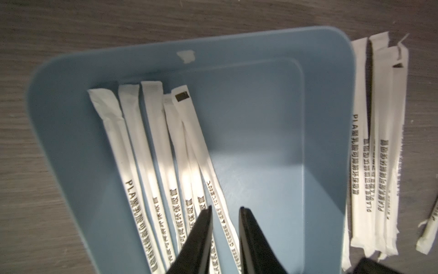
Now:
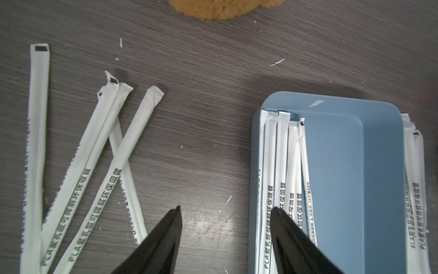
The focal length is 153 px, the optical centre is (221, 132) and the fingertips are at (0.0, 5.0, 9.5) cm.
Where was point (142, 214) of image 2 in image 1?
out of view
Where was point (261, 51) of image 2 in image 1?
out of view
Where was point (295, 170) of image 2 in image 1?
[187, 168]
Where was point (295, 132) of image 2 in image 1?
[174, 113]
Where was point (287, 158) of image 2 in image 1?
[173, 153]
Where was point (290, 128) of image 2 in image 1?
[165, 107]
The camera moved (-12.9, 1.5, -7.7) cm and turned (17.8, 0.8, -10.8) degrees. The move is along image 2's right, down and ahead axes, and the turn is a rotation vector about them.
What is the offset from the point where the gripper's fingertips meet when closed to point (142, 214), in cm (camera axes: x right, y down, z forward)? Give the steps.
Match in image 1: out of view, so can't triangulate
Depth by eye ≈ 16.4 cm
Right of the camera ≈ -8.5 cm
Down from the camera ≈ 8.2 cm
From the fingertips = (right, down, depth) − fingertips = (-8.5, 8.2, 16.4) − (0.0, 5.0, 9.5) = (-8.5, 3.2, 6.9) cm
Between the fingers? no
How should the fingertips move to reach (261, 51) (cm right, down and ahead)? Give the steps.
Match in image 1: out of view, so can't triangulate
Depth by eye ≈ 19.9 cm
Right of the camera ≈ 5.2 cm
Down from the camera ≈ -9.9 cm
From the fingertips = (right, down, depth) − fingertips = (5.2, -9.9, 19.9) − (0.0, 5.0, 9.5) = (5.2, -14.9, 10.4) cm
Between the fingers? no
